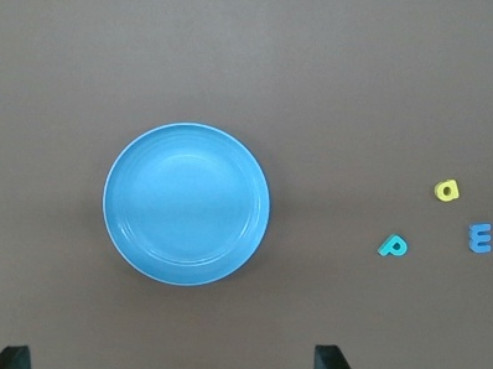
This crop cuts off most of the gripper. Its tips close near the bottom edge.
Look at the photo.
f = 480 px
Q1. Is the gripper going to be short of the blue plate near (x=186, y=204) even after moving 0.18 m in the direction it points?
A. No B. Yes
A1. B

